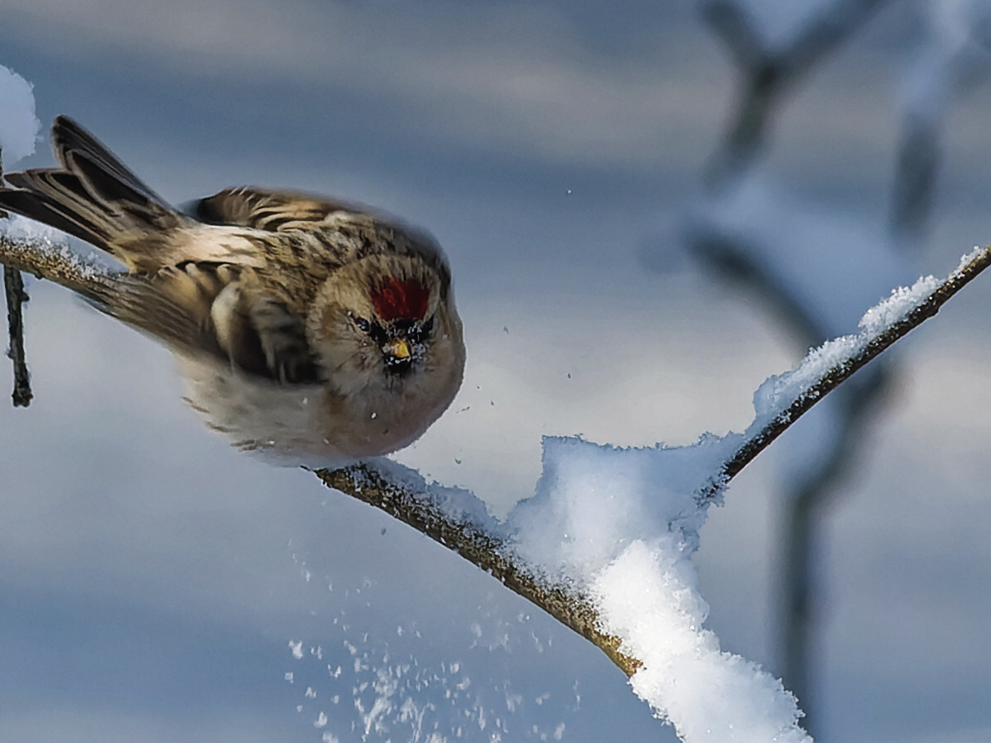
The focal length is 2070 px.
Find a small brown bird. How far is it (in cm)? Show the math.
Location: (265, 305)
Edge pixels: (18, 171), (449, 401)
Apparent span = sqrt((449 - 18)^2 + (401 - 171)^2) = 489 px
True span ≈ 11.4 cm
Depth = focal length * true span / apparent span = 2070 * 11.4 / 489 = 48.3 cm
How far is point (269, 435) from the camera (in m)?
0.474
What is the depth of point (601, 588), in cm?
36.7
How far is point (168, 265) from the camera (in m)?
0.487
